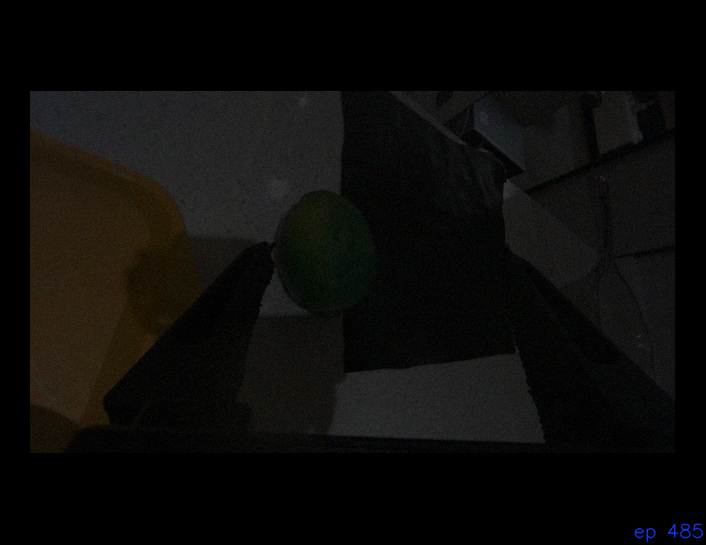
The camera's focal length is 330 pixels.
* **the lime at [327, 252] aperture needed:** 8.0 cm
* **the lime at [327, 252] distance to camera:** 20.3 cm
